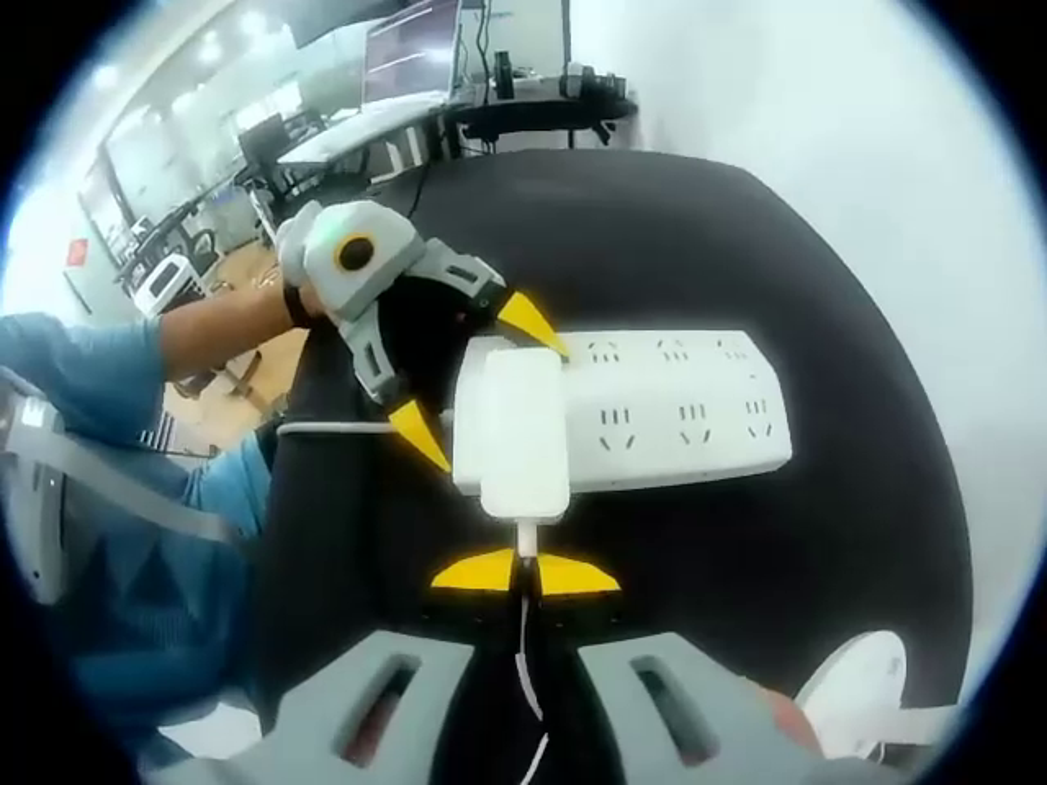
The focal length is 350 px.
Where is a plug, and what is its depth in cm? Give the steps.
Position in the image: (512, 429)
Edges: (480, 437), (567, 435)
Span in the image = √((567 − 480)² + (437 − 435)²) = 87 px
Real span ≈ 2.8 cm
Depth = focal length × real span ÷ span in the image = 350 × 2.8 ÷ 87 = 11.3 cm
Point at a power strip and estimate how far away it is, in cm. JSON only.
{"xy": [671, 409], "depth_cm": 17.9}
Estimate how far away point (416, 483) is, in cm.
20.2
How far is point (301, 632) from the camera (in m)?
0.15
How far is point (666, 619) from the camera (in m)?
0.15
